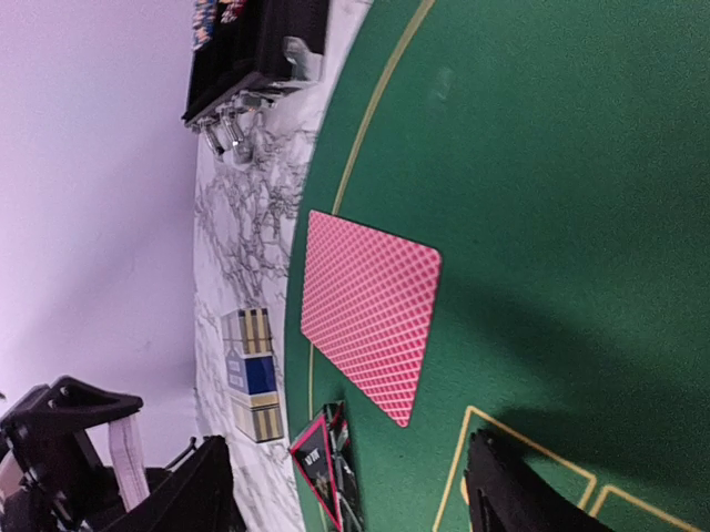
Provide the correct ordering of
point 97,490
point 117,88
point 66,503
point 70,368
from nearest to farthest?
1. point 66,503
2. point 97,490
3. point 117,88
4. point 70,368

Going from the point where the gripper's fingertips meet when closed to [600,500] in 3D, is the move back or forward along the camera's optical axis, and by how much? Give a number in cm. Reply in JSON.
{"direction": "back", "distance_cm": 3.2}

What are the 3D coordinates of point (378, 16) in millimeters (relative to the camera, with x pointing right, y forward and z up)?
(13, 128, 97)

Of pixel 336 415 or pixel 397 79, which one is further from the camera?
pixel 336 415

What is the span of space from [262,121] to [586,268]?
0.23m

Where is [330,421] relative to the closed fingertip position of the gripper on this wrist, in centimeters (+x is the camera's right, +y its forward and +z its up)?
(-0.8, 6.2, -1.6)

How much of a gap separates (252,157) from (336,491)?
225 mm

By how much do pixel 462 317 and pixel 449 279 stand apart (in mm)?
11

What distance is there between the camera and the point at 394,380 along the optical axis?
129 mm

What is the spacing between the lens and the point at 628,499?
0.06m

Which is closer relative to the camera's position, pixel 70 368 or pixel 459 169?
pixel 459 169

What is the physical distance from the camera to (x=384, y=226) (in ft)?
0.43

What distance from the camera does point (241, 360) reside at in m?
0.24

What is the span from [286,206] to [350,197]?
0.07m

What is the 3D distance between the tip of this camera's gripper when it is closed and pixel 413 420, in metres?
0.03

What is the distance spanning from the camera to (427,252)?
0.11 metres

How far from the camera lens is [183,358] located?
2.076 feet

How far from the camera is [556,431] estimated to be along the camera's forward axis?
2.92 inches

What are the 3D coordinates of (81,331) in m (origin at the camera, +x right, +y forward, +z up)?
(-0.441, 0.526, -0.114)

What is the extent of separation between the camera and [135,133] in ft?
1.61

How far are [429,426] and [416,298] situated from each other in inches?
1.64

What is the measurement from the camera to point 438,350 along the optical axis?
0.361 feet

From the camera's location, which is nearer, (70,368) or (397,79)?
(397,79)

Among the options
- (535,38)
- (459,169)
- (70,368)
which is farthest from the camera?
(70,368)

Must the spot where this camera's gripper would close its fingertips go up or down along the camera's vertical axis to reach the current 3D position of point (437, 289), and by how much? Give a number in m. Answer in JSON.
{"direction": "up", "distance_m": 0.044}

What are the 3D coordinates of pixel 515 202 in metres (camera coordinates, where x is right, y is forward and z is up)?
(0.041, 0.085, 0.015)

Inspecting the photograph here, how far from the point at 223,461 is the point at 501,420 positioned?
7.5 cm
